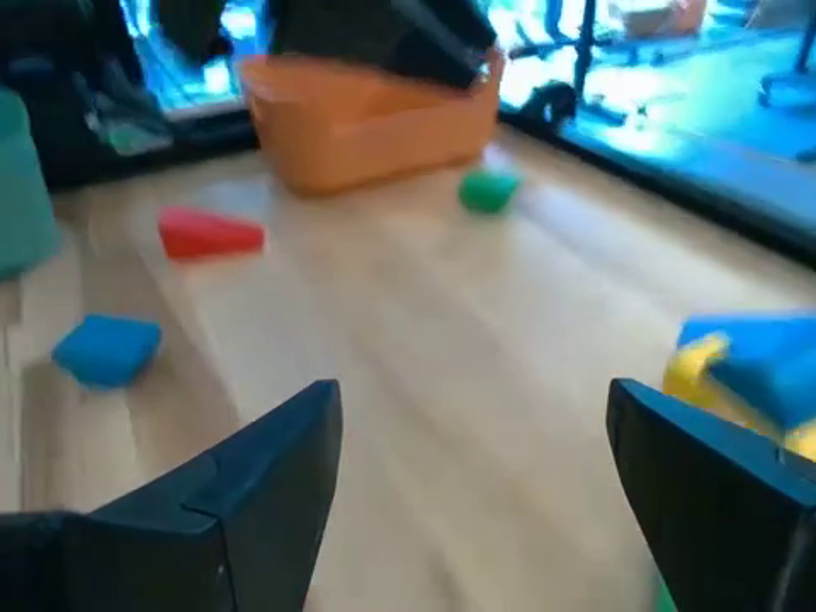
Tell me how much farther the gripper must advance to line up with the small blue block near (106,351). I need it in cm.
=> 13.6 cm.
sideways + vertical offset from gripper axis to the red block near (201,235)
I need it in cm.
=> Left 15.5 cm, then down 2.5 cm.
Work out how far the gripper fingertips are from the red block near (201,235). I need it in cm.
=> 29.2 cm.
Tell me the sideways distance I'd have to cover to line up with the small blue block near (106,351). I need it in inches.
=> Left 6.3 in.
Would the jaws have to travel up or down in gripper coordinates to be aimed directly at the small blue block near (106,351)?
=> Down.
